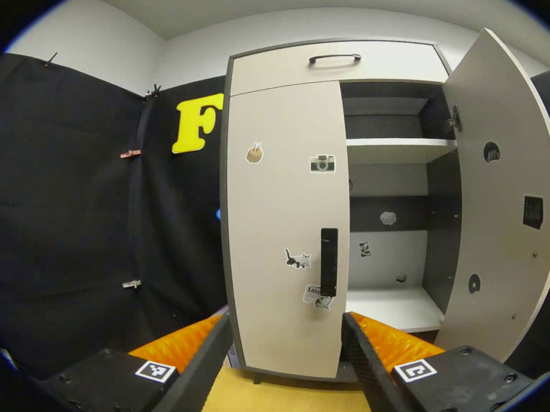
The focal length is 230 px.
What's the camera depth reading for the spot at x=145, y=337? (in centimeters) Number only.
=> 90.9
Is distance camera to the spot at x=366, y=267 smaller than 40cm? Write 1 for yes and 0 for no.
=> 0
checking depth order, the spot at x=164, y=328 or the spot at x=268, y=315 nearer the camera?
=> spot at x=268, y=315
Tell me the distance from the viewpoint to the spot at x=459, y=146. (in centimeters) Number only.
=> 32.9
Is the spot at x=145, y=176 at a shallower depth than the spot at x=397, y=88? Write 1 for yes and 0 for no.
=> 0
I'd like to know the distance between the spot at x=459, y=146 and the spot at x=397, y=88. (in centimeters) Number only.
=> 20.7
